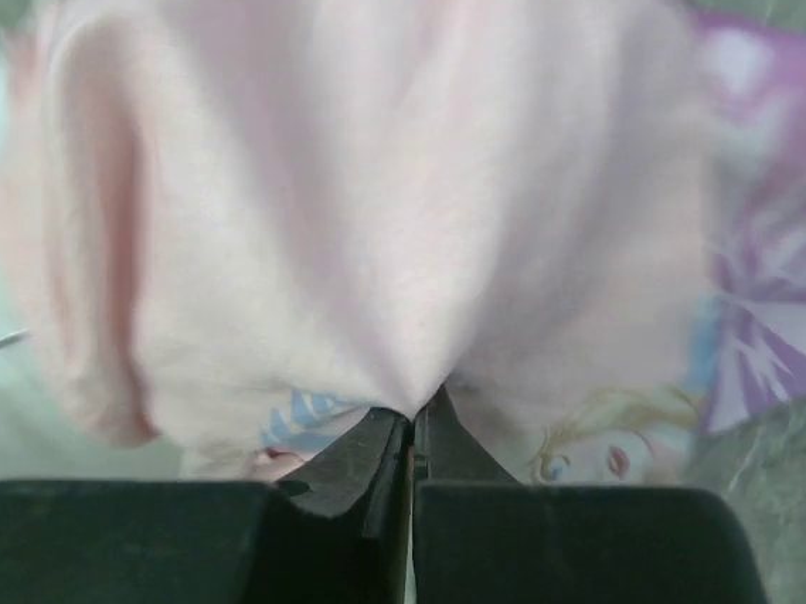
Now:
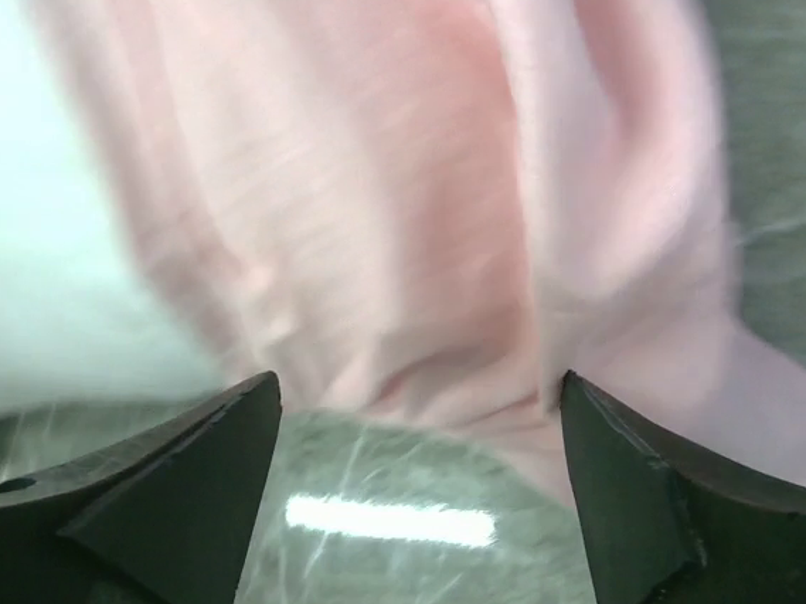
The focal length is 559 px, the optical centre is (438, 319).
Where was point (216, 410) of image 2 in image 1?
on the gripper
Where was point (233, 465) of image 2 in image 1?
on the gripper
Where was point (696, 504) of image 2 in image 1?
on the gripper
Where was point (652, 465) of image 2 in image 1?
on the gripper
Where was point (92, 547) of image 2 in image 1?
on the gripper
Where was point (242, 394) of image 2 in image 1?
on the gripper
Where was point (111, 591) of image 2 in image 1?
on the gripper
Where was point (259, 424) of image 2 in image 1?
on the gripper
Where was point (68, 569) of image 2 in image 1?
on the gripper
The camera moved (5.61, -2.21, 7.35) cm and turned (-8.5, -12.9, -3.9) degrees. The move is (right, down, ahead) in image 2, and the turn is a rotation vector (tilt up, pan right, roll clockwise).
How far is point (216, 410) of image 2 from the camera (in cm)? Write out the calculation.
Same point in image 1: it moves with the camera, so can't triangulate
Depth by eye ≈ 11.6 cm
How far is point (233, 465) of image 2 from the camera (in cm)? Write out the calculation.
Same point in image 1: it moves with the camera, so can't triangulate
Depth by eye ≈ 11.7 cm
